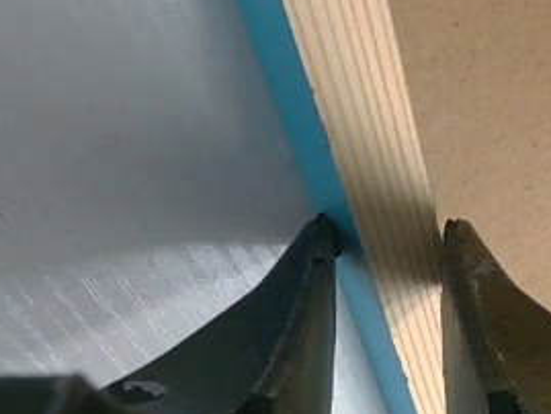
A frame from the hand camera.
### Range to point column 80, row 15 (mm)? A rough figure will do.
About 109 millimeters.

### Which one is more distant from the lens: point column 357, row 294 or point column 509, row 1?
My answer is point column 357, row 294.

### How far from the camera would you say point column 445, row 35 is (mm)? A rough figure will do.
The depth is 129 millimeters.

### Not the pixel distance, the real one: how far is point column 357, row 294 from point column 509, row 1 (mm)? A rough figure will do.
That's roughly 62 millimeters.

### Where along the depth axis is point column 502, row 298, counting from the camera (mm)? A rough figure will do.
About 101 millimeters.

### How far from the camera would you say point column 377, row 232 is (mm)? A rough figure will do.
It's about 133 millimeters away.

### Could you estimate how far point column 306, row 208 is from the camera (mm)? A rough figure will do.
That's 147 millimeters.

